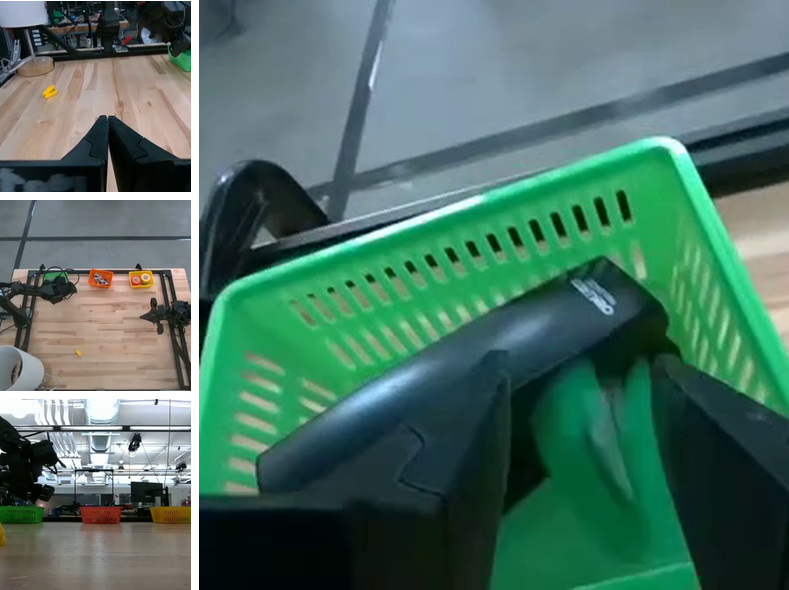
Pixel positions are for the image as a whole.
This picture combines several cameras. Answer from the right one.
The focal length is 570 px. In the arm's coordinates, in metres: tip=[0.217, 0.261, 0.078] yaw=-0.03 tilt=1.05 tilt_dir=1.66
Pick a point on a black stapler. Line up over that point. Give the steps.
Black stapler: pixel (552, 329)
Spot straight below the gripper: (602, 441)
Gap right in the picture ≈ -0.010 m
Gap up in the picture ≈ 0.025 m
Picture right, in the arm's axes = (cos(yaw), sin(yaw)) = (cos(-0.03), sin(-0.03)) = (1.000, -0.030)
Picture up, in the arm's axes = (-sin(yaw), cos(yaw)) = (0.030, 1.000)
Move = gap right × picture right + gap up × picture up = -0.010 × (1.000, -0.030) + 0.025 × (0.030, 1.000) = (-0.009, 0.025) m
New position = tip + move = (0.217, 0.261) + (-0.009, 0.025) = (0.208, 0.286) m
Length of the move = √((-0.009)² + 0.025²) = 0.027 m
Lined up before moving (within 0.02 m)? 0.027 ≥ 0.02, so no
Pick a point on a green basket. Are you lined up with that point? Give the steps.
Green basket: pixel (488, 257)
Spot straight below the gripper: (602, 441)
Gap right in the picture ≈ -0.029 m
Gap up in the picture ≈ 0.057 m
Picture right, in the arm's axes = (cos(yaw), sin(yaw)) = (cos(-0.03), sin(-0.03)) = (1.000, -0.030)
Picture up, in the arm's axes = (-sin(yaw), cos(yaw)) = (0.030, 1.000)
Move = gap right × picture right + gap up × picture up = -0.029 × (1.000, -0.030) + 0.057 × (0.030, 1.000) = (-0.027, 0.058) m
New position = tip + move = (0.217, 0.261) + (-0.027, 0.058) = (0.190, 0.319) m
Length of the move = √((-0.027)² + 0.058²) = 0.064 m
Lined up (within 0.02 m)? 0.064 ≥ 0.02, so no
